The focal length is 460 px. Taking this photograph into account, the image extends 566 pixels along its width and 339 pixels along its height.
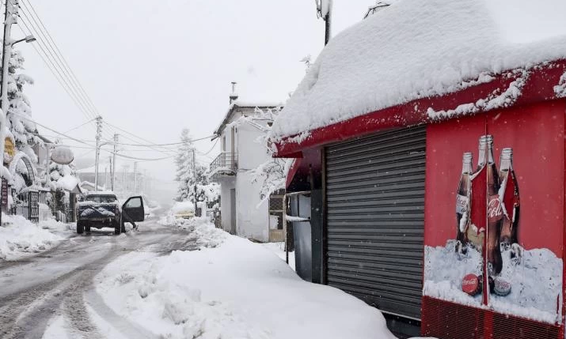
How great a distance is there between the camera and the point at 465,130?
4899 millimetres

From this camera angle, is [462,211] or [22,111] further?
[22,111]

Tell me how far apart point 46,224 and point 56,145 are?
856 cm

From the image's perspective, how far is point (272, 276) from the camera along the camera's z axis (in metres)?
7.97

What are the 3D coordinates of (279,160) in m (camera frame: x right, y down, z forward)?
(-0.17, -0.31, 17.02)

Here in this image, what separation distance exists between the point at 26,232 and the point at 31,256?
5.52m

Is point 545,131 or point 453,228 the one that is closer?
point 545,131

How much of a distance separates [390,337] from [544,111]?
284 cm

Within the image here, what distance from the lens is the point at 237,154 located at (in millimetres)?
28228

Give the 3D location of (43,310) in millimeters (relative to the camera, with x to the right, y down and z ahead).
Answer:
(-3463, 2045, 6311)

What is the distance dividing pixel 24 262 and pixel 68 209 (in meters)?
32.6

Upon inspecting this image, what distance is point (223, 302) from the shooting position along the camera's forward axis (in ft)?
20.2

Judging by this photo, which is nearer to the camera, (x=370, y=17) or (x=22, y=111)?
(x=370, y=17)

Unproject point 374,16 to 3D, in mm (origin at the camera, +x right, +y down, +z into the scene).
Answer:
(1365, -2300, 7139)

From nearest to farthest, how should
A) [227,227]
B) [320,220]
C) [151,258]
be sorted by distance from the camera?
1. [320,220]
2. [151,258]
3. [227,227]

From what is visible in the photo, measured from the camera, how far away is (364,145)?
6.60 metres

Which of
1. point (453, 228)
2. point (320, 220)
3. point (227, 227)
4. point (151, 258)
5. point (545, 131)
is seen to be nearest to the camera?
point (545, 131)

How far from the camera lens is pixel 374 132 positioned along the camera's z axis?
6.22 metres

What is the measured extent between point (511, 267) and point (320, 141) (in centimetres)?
323

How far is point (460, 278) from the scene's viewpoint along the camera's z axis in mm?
4799

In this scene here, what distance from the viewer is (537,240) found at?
4.10 meters

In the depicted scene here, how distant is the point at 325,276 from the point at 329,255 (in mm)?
369

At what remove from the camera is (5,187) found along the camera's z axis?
69.3 feet
